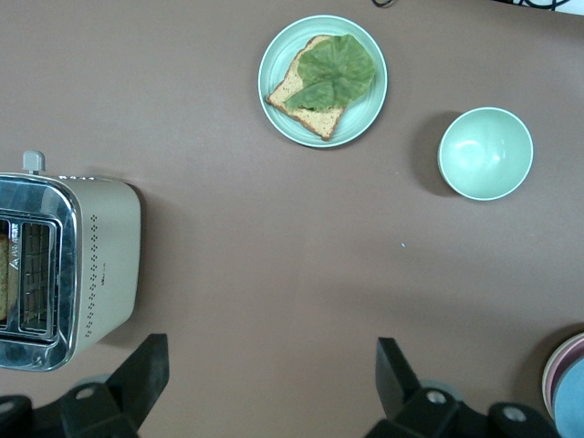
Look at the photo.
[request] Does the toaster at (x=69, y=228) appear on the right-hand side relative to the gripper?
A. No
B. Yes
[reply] A
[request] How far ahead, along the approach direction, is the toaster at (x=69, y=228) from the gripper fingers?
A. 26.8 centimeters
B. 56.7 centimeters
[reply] A
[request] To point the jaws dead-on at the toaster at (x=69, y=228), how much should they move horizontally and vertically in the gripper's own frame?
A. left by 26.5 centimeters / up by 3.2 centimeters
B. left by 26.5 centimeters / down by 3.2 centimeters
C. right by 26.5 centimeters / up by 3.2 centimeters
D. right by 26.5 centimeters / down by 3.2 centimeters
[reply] A
